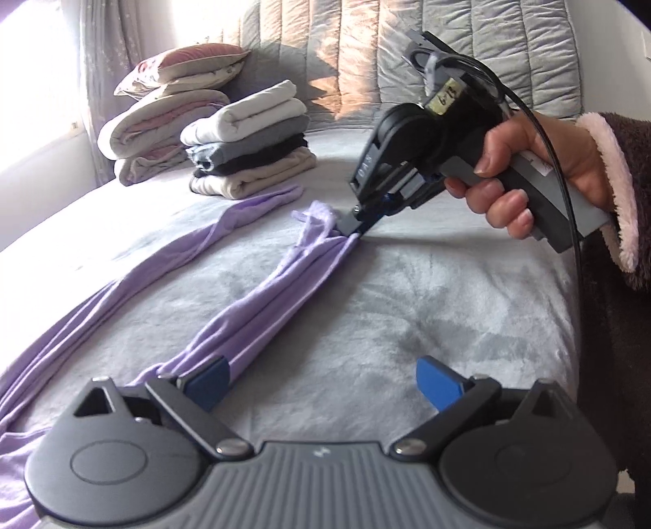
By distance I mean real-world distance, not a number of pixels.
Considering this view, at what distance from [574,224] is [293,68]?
41.77 inches

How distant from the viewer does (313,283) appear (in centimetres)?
22.1

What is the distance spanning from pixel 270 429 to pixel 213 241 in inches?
8.84

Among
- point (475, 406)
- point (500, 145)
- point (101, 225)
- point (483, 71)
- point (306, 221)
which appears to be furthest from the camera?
point (101, 225)

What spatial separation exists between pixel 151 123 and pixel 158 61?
0.873 feet

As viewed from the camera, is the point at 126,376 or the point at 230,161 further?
the point at 230,161

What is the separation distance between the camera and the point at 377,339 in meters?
0.181

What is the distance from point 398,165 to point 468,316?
116 millimetres

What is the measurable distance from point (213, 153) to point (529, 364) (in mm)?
461

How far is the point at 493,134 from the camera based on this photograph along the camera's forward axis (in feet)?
0.482

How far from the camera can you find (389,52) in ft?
2.097

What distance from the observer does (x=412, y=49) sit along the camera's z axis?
156 millimetres

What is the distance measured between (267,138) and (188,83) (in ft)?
2.498

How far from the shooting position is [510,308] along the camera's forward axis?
185mm

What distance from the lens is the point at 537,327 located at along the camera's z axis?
167 mm

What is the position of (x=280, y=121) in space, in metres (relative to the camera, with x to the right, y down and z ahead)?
(-0.069, -0.280, 0.458)

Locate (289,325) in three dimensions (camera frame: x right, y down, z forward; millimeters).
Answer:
(-21, 25, 199)

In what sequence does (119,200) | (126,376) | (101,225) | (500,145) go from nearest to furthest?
(500,145)
(126,376)
(101,225)
(119,200)

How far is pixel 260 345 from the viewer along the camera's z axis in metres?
0.177

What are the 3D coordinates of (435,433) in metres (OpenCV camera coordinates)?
(0.028, 0.036, 0.065)

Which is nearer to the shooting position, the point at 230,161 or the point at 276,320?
the point at 276,320

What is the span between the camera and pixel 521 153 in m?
0.149

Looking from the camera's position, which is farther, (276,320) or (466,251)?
(466,251)
